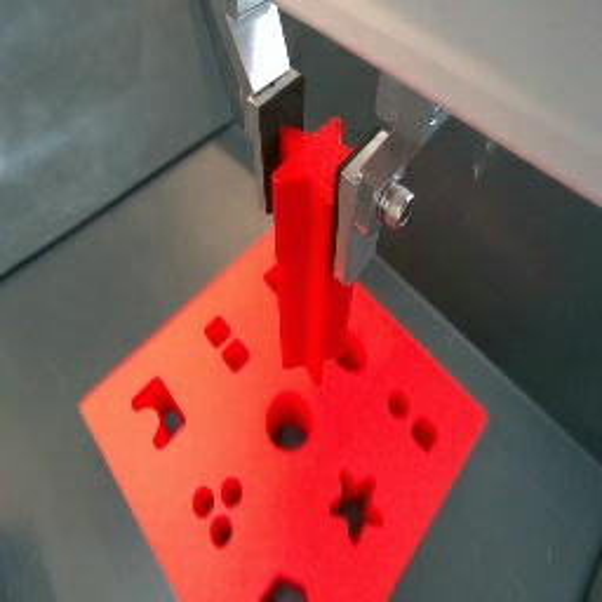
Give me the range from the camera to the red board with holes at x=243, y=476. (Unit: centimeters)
26.5cm

